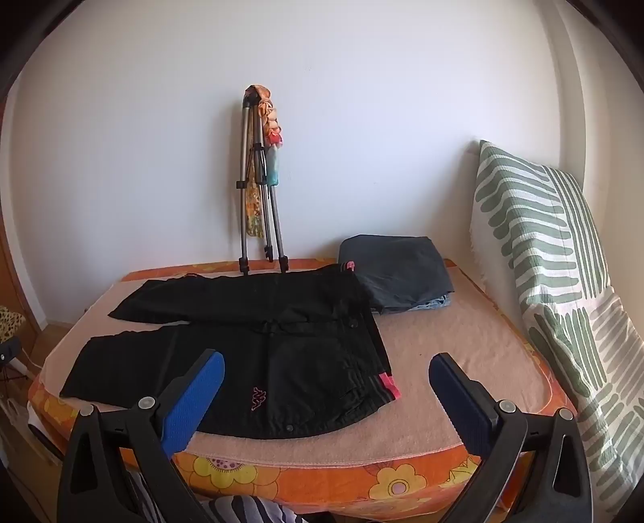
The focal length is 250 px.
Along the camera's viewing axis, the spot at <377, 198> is 29.1 in out.
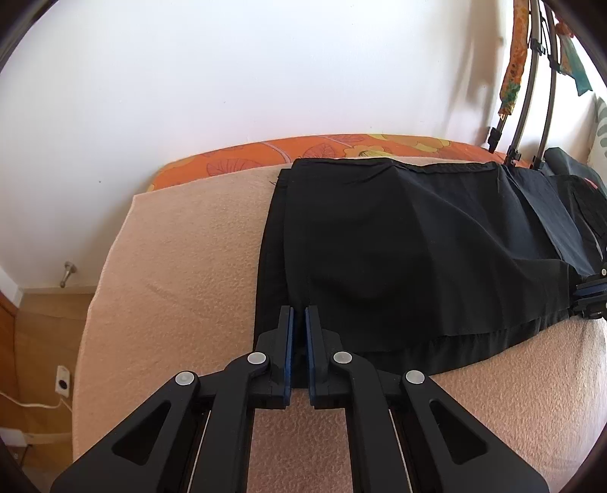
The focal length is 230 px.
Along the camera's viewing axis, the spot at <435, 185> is 8.3 in out.
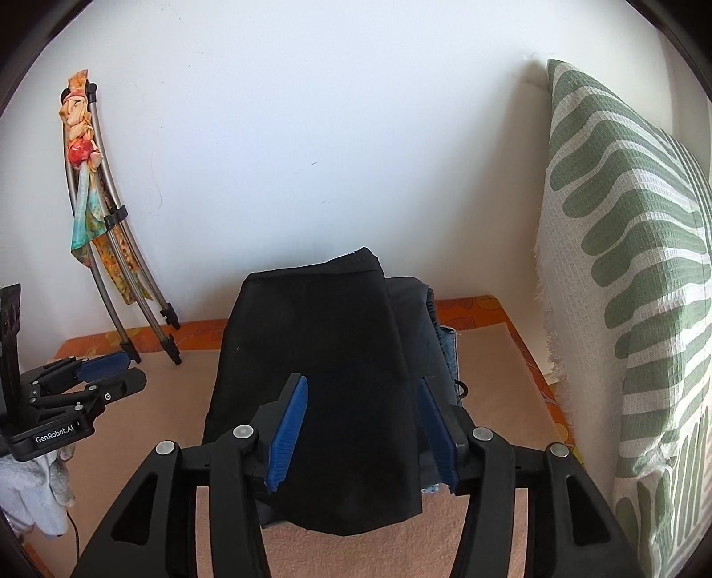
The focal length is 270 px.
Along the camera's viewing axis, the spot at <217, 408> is 8.0 in out.
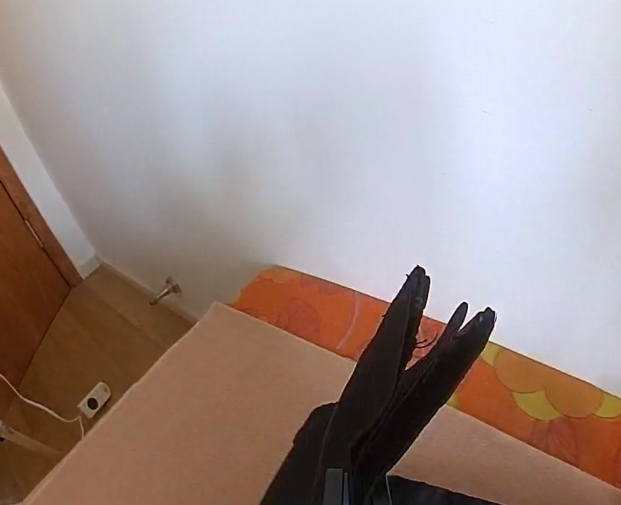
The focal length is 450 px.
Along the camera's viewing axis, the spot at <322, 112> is 15.5 in out.
